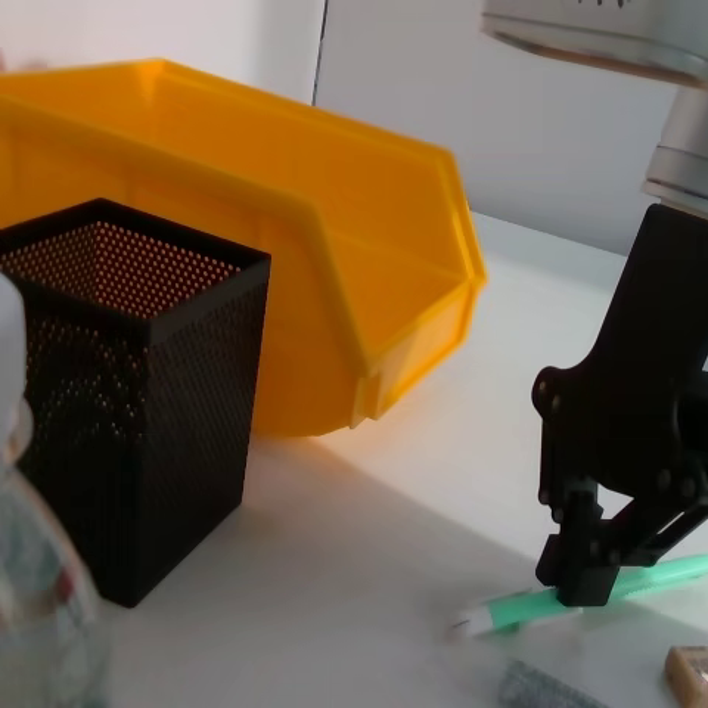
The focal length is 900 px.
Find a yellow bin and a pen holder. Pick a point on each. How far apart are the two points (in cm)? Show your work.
Yellow bin: at (356, 207), depth ≈ 48.6 cm
Pen holder: at (126, 360), depth ≈ 26.5 cm
Gap across the image ≈ 9.2 cm
Depth gap = 48.6 - 26.5 = 22.1 cm
Distance = √(gap across the image² + depth gap²) = √(9.2² + 22.1²) = 23.9 cm
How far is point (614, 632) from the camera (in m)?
0.347
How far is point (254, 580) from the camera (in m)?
0.331
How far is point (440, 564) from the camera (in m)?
0.361
